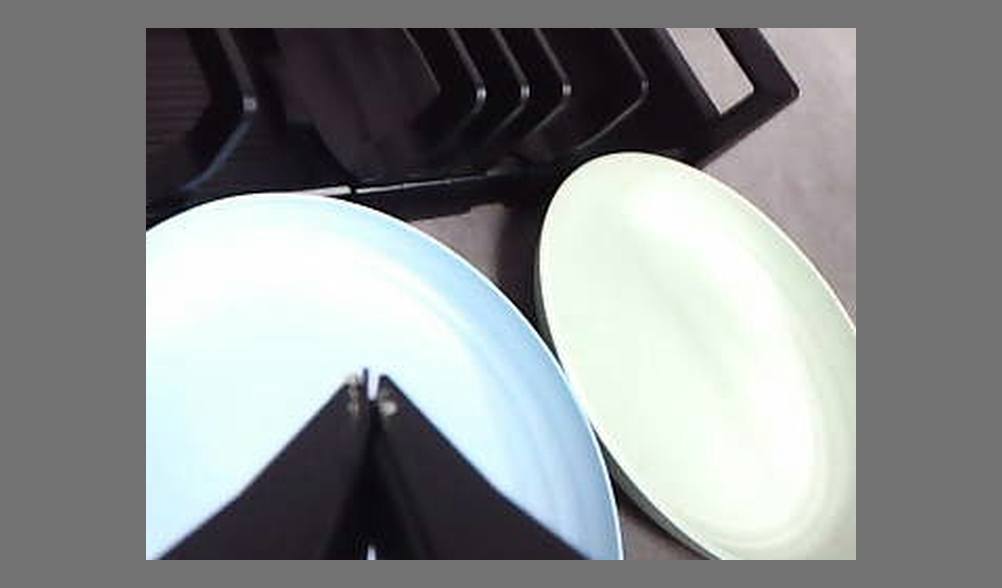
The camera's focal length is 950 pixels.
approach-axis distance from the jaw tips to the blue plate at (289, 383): 0.17 m
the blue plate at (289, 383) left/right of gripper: left
